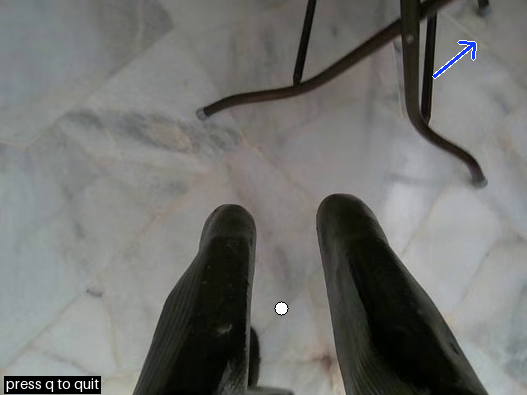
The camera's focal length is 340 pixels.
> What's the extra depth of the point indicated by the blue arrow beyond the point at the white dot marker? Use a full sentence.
Compared with the point at the white dot marker, the point indicated by the blue arrow is farther from the lens by 203 mm.
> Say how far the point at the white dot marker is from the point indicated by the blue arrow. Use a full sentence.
The point at the white dot marker and the point indicated by the blue arrow are 805 mm apart.
